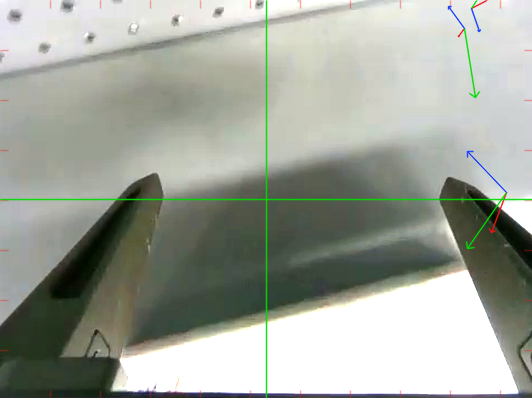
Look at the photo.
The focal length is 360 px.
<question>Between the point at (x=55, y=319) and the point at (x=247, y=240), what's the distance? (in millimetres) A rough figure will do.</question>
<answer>128</answer>
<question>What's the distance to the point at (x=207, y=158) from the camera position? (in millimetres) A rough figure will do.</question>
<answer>209</answer>
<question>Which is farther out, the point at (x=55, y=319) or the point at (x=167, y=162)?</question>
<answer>point at (x=167, y=162)</answer>
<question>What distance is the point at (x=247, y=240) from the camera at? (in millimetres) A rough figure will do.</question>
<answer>197</answer>
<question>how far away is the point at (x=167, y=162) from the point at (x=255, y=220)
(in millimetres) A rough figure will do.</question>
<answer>60</answer>
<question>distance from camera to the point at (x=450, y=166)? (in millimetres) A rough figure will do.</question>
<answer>209</answer>
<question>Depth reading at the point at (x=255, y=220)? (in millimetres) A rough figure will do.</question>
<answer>199</answer>
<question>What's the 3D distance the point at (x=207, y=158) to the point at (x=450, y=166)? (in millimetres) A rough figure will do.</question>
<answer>140</answer>
